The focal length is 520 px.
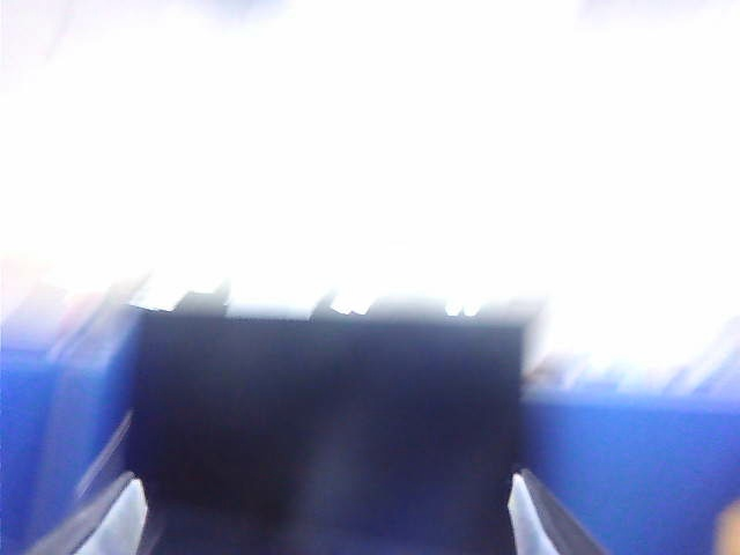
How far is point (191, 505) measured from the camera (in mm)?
743

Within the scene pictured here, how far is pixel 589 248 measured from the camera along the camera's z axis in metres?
1.16

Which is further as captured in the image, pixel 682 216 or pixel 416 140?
pixel 416 140

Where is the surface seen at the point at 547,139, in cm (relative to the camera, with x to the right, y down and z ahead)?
(40.3, -32.2, 124.4)

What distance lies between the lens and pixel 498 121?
1278mm

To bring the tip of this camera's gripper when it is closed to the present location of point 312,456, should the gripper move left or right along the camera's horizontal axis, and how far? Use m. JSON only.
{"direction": "left", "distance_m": 0.079}

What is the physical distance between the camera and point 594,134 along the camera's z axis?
4.002 feet

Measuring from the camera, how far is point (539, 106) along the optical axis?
4.160ft

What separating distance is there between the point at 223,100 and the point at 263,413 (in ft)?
3.09

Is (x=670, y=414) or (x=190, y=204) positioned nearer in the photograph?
(x=670, y=414)

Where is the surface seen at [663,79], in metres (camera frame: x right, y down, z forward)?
(0.665, -0.456, 1.226)

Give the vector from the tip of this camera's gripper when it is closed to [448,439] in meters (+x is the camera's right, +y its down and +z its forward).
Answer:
(0.103, 0.180, 0.602)

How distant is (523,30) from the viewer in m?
1.33

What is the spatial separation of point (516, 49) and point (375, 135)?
16.30 inches

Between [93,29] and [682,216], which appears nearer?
[682,216]

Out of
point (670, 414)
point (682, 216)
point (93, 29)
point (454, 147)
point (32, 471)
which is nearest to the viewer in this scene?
point (670, 414)

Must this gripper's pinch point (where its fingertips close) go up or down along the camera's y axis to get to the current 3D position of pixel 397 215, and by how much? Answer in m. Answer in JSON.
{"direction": "up", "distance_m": 0.182}

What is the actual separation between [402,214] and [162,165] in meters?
0.61

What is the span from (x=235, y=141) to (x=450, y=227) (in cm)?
58.9

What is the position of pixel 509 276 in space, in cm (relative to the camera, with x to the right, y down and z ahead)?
(29.8, 0.2, 118.1)

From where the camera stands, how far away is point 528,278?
45.94 inches

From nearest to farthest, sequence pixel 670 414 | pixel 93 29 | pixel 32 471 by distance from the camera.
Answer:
pixel 670 414 < pixel 32 471 < pixel 93 29

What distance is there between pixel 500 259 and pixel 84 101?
1156 millimetres

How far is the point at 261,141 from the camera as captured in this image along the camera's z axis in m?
1.34

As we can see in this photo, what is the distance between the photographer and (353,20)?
1406mm

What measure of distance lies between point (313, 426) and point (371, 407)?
0.09 metres

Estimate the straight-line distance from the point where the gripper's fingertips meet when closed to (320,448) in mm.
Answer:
664
